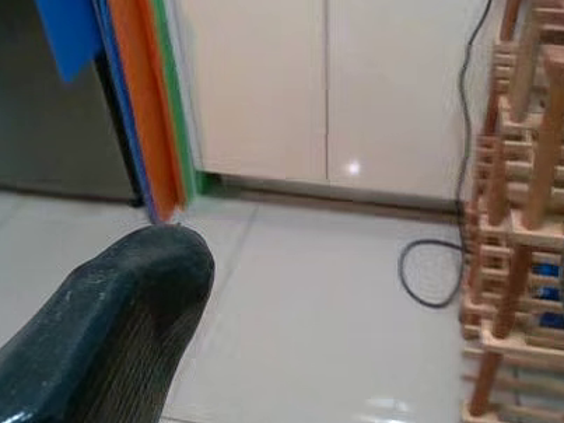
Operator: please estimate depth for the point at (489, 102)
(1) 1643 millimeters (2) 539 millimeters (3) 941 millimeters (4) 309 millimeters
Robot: 3
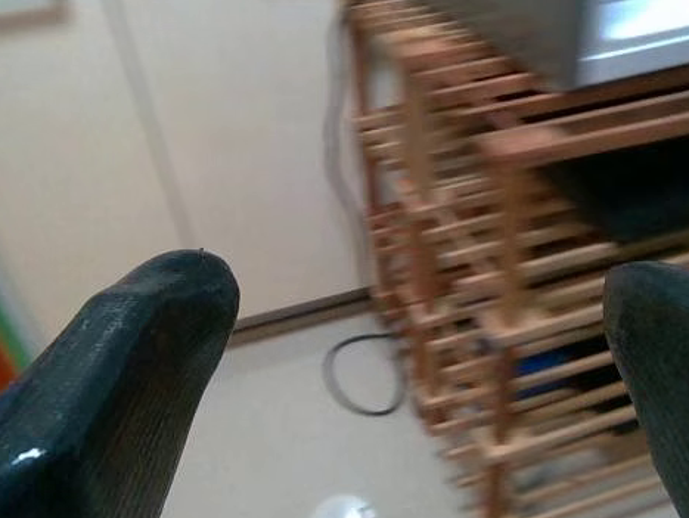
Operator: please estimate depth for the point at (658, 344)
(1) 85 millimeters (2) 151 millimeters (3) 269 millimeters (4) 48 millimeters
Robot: 1
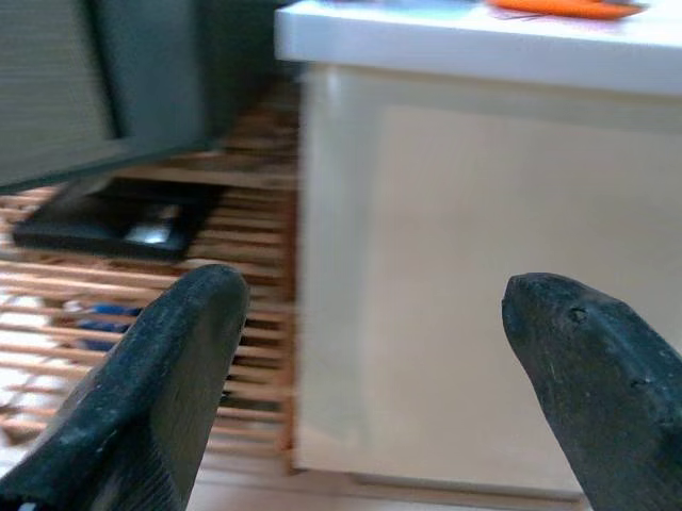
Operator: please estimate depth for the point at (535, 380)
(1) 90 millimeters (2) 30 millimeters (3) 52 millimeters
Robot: 1
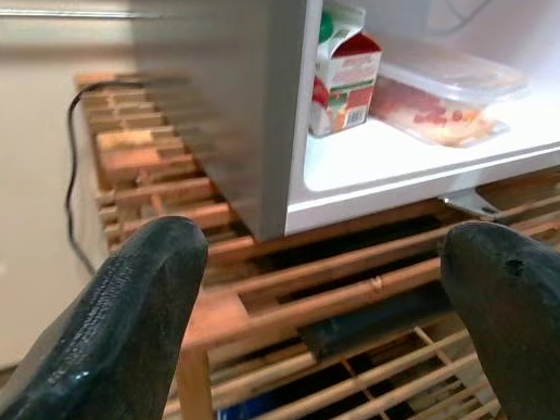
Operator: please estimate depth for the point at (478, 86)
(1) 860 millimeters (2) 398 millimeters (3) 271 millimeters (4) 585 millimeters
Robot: 2
